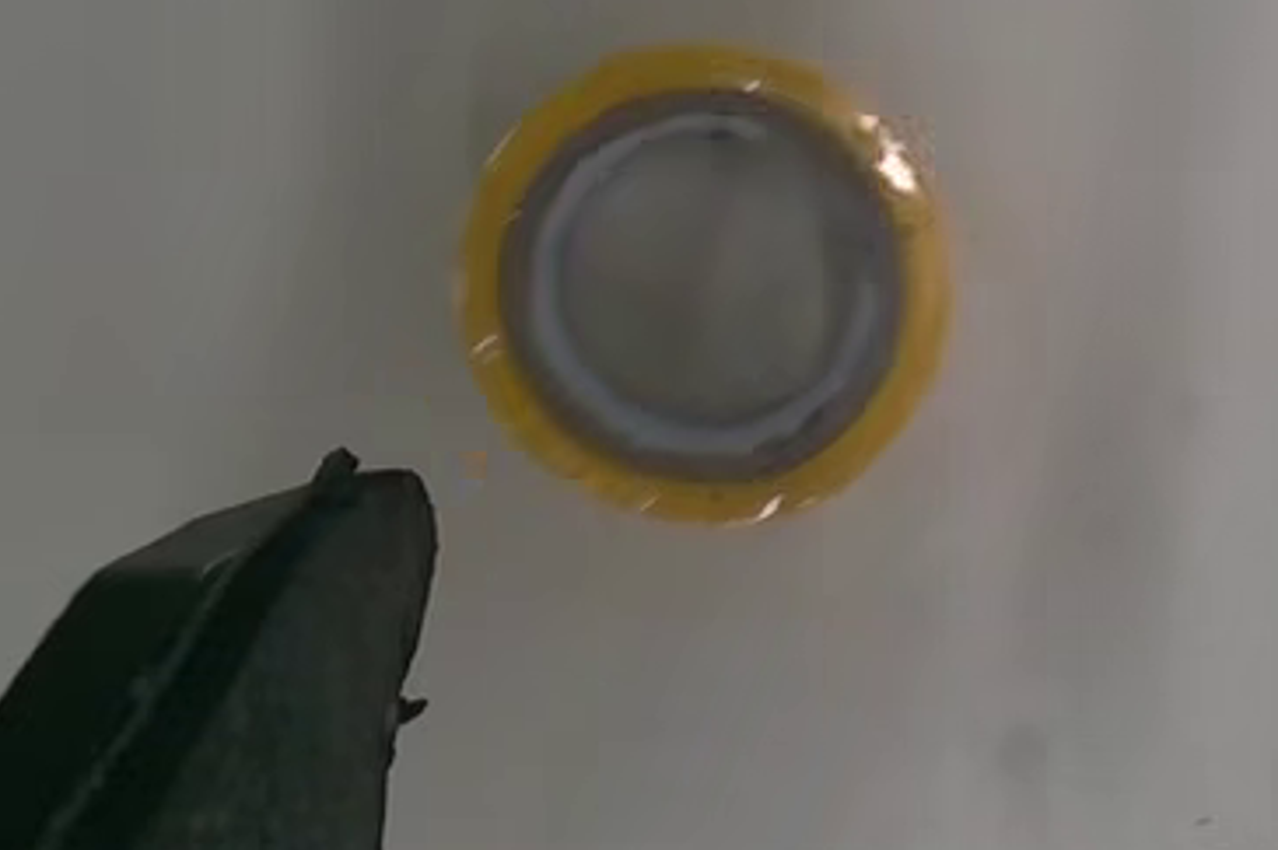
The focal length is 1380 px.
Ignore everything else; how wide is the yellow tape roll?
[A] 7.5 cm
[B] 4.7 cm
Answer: [B]
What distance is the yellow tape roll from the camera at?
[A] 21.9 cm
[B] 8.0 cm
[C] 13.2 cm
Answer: [C]
